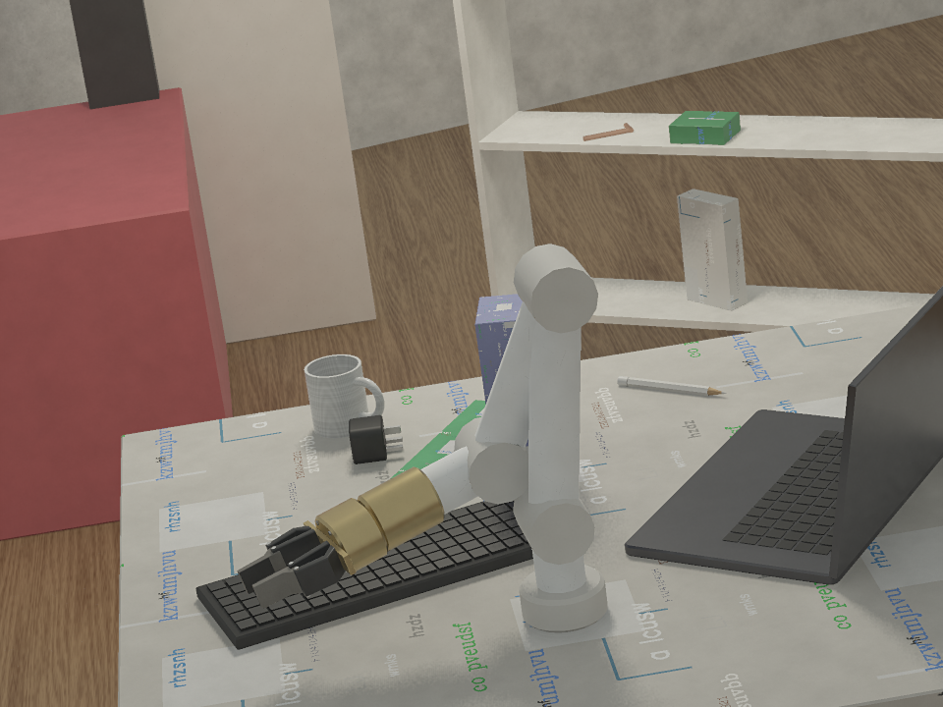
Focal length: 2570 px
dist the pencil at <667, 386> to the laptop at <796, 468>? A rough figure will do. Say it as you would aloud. Twenty-nine centimetres
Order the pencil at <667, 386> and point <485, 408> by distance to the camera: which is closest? Point <485, 408>
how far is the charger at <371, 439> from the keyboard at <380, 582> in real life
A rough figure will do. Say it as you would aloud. Thirty-two centimetres
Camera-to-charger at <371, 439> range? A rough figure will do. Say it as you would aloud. Two hundred eighty-two centimetres
